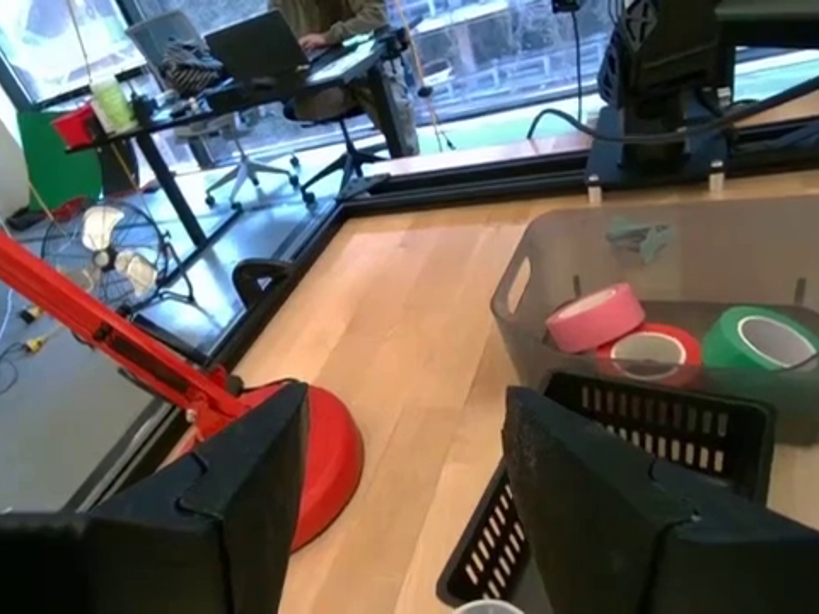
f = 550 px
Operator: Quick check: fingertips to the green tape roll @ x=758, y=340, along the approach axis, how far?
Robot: 7.9 in ahead.
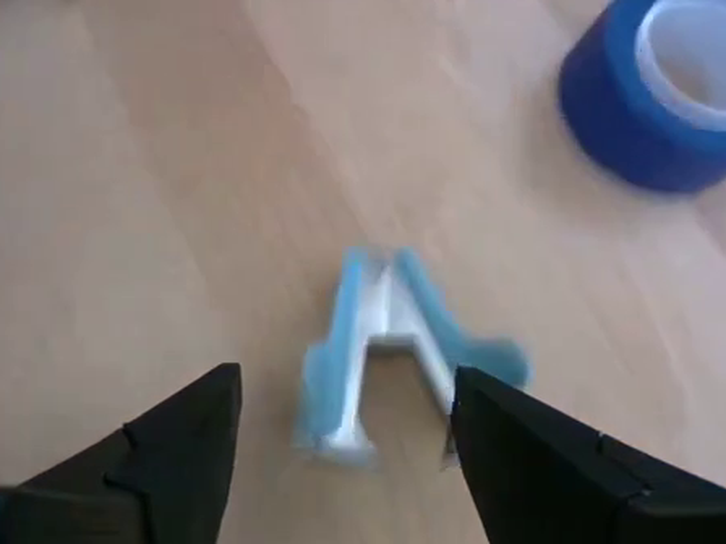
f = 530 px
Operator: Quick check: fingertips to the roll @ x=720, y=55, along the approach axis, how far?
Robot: 2.6 in ahead.
